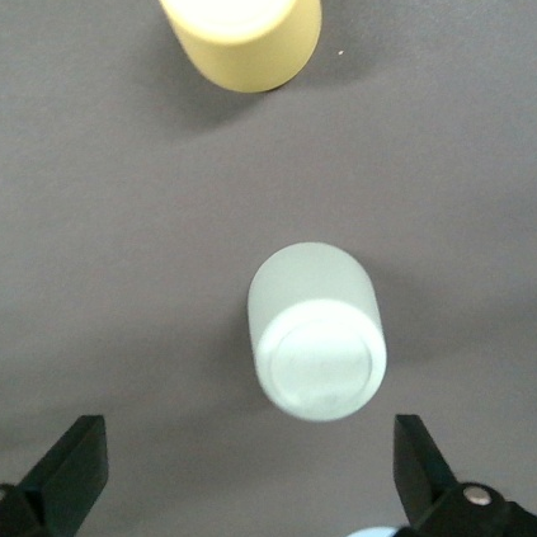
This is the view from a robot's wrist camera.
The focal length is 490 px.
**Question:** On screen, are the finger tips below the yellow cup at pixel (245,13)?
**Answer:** Yes.

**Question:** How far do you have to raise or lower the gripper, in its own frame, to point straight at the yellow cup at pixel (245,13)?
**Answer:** The up/down offset of the yellow cup at pixel (245,13) from the tool axis, in the gripper's own frame, is 5.8 inches up.

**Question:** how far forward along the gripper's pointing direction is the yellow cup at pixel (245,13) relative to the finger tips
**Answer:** For the fingertips to be even with the yellow cup at pixel (245,13), the arm must advance 1.3 inches.

